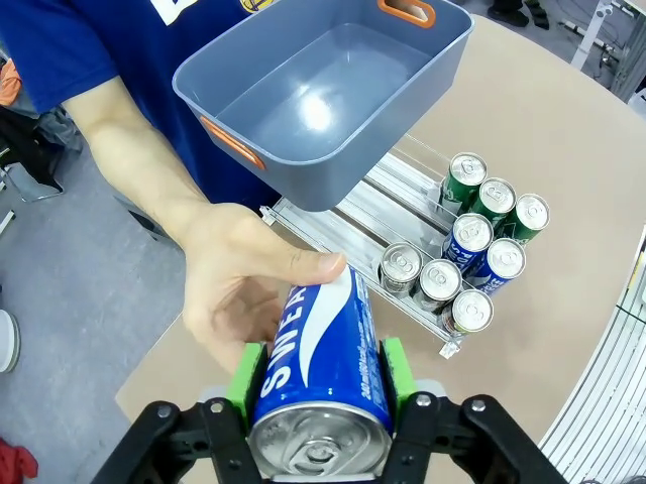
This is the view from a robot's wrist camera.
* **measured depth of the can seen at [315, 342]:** 13 centimeters
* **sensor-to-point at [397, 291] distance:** 50 centimeters
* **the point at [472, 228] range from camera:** 43 centimeters
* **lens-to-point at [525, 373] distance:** 48 centimeters
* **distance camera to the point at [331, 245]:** 59 centimeters
